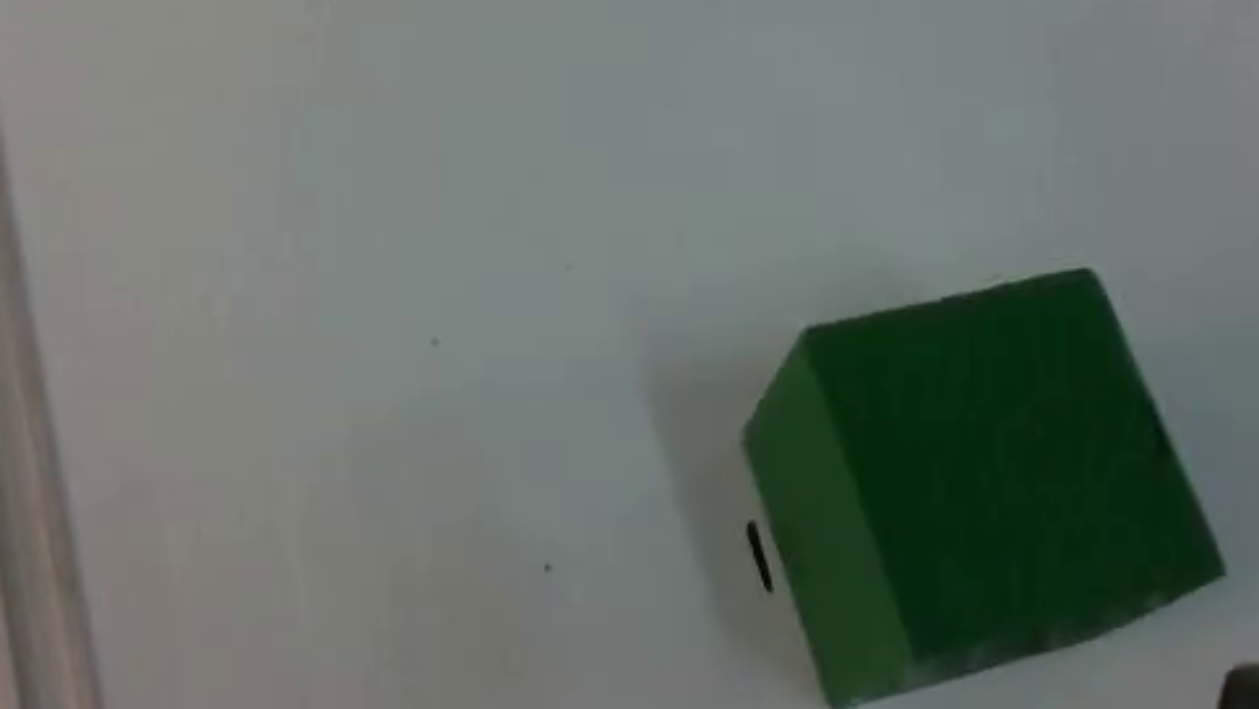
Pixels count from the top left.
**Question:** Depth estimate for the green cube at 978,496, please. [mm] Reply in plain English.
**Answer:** The estimated depth of the green cube at 978,496 from the camera is 227 mm.

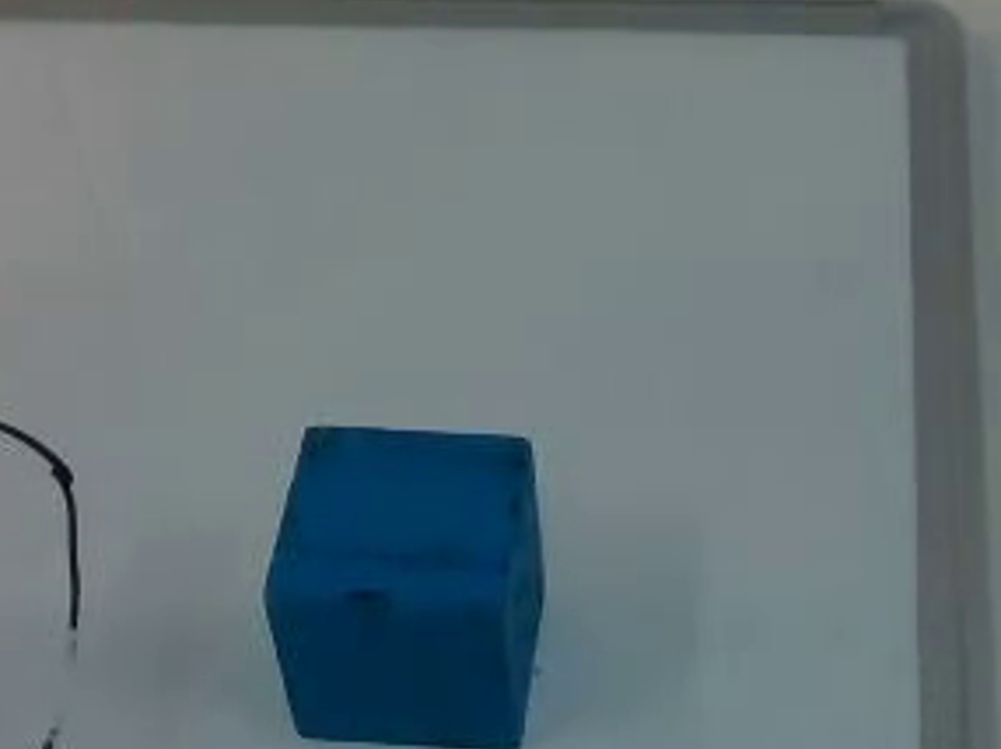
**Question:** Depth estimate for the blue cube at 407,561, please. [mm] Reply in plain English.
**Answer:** The estimated depth of the blue cube at 407,561 from the camera is 428 mm.

